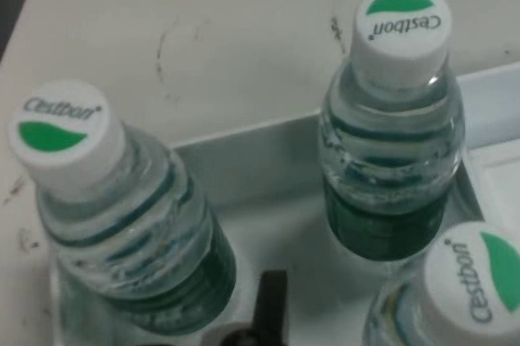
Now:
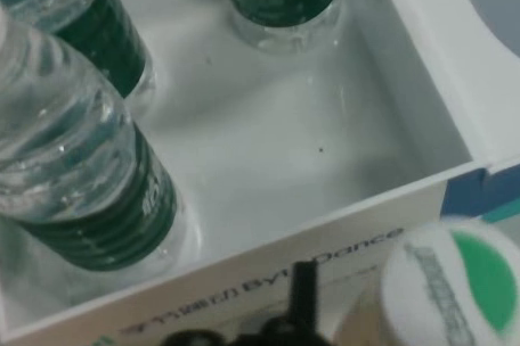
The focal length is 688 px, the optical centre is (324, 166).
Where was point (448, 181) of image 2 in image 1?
out of view
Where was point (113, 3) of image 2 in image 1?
[217, 249]
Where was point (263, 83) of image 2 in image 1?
[350, 300]
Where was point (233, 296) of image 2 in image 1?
out of view
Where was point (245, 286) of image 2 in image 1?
out of view
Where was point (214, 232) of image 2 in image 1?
out of view
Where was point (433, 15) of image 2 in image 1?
out of view
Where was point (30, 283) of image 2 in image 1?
out of view
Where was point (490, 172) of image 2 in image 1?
out of view
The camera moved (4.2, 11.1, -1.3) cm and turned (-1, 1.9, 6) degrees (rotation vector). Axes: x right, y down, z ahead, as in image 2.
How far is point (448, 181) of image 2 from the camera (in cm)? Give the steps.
Same point in image 1: out of view, so can't triangulate
Depth by eye ≈ 27.0 cm
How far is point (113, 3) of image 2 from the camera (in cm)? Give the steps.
Same point in image 1: (217, 249)
Lens distortion: small
Corrected for the turn = (217, 249) rotated by (1, -1.9, -6) degrees = (202, 249)
Parallax in y = 249 - 3 = 246 px
Pixels from centre = 249 - 166 = 83 px
Depth = (focal length · move down - pixels from centre · move ahead) / parallax = (688 · 11.1 - 83 · (-1.3)) / 246 = (7636.8 - (-107.9)) / 246 = 7744.7 / 246 = 31.5 cm
